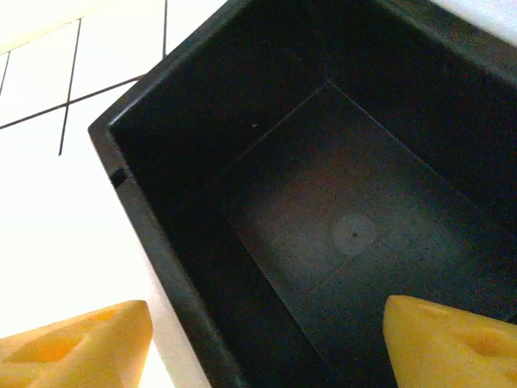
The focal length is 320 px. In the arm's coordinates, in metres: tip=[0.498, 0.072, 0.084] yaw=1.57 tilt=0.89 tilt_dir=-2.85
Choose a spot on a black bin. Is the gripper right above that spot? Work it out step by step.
Black bin: at (309, 165)
Spot straight below the gripper: (314, 316)
Offset right in the picture ≈ 0.005 m
Offset up in the picture ≈ 0.080 m
Picture right, in the arm's axes = (cos(yaw), sin(yaw)) = (cos(1.57), sin(1.57)) = (0.001, 1.000)
Picture up, in the arm's axes = (-sin(yaw), cos(yaw)) = (-1.000, 0.001)
Move = offset right × picture right + offset up × picture up = 0.005 × (0.001, 1.000) + 0.080 × (-1.000, 0.001) = (-0.080, 0.005) m
New position = tip + move = (0.498, 0.072) + (-0.080, 0.005) = (0.418, 0.077) m
Distance to move = √((-0.080)² + 0.005²) = 0.080 m
Lined up (within 0.02 m)? 0.080 ≥ 0.02, so no
